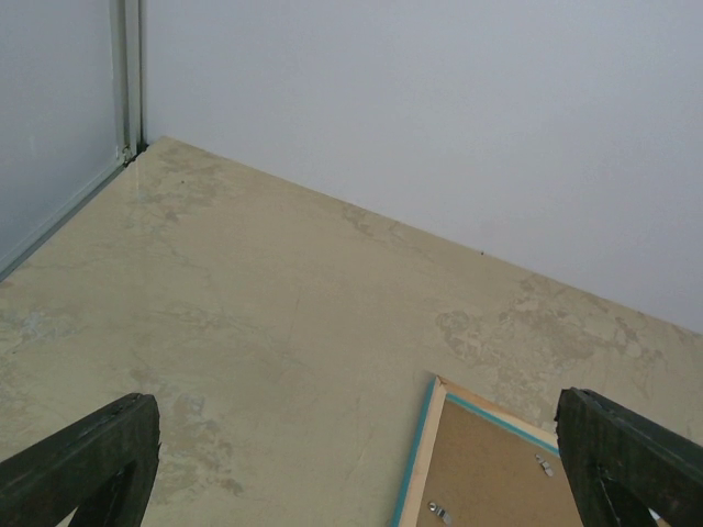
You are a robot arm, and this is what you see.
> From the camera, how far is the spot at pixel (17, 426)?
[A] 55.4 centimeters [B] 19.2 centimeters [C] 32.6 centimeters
[C]
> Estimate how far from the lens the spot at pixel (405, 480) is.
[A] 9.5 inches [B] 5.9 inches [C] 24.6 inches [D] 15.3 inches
[D]
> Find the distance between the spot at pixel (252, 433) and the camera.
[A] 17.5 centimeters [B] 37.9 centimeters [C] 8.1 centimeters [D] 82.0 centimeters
[B]
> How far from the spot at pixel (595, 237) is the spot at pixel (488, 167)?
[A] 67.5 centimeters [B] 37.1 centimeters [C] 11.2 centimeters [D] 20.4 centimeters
[D]
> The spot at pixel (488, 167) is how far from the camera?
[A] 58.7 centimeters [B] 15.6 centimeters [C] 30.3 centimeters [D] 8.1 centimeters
[A]
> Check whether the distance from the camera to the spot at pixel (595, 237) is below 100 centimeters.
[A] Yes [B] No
[A]
